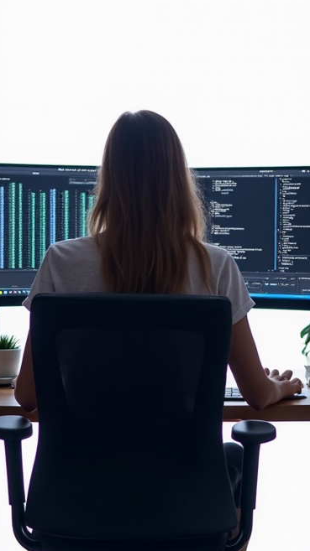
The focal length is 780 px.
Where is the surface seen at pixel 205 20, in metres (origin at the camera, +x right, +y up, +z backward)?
(0.17, 0.86, -2.60)

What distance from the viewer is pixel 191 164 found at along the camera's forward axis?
2618 millimetres

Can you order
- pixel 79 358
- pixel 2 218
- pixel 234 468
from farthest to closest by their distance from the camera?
pixel 2 218 > pixel 234 468 > pixel 79 358

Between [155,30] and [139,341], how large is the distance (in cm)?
155

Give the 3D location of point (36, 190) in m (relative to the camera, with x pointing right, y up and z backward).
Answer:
(-0.34, 0.25, -2.26)

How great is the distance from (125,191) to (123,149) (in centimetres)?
9

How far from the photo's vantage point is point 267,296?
2261 millimetres

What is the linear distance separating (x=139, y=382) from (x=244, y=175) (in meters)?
1.03

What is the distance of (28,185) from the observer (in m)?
2.25

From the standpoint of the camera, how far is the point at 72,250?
1601mm

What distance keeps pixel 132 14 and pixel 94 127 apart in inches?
15.7

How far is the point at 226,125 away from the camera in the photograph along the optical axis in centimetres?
262

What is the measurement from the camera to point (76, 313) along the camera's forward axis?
135 centimetres

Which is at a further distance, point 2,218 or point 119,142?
point 2,218

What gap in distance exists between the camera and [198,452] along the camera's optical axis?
1.45 m

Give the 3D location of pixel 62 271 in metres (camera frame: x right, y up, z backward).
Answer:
(-0.19, 0.01, -1.59)

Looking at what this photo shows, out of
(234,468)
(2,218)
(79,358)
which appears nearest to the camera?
(79,358)

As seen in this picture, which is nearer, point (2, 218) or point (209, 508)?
point (209, 508)

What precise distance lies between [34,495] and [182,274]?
51 cm

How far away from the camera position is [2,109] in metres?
2.59

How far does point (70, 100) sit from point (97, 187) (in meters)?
1.00

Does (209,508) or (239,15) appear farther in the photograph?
(239,15)

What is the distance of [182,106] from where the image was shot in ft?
8.56
